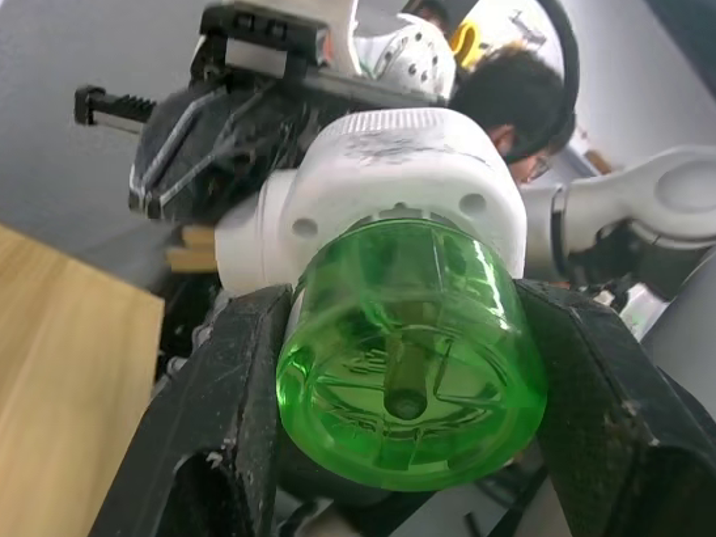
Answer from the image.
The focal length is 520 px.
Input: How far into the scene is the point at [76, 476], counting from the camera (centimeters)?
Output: 35.5 cm
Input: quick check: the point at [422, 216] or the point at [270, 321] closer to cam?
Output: The point at [270, 321]
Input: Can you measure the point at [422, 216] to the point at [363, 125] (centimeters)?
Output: 2.9 cm
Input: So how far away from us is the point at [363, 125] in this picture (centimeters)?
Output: 11.8 cm
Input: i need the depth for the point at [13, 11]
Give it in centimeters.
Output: 56.3 cm
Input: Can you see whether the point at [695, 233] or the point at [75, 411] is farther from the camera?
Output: The point at [75, 411]
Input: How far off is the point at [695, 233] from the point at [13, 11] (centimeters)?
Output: 68.2 cm
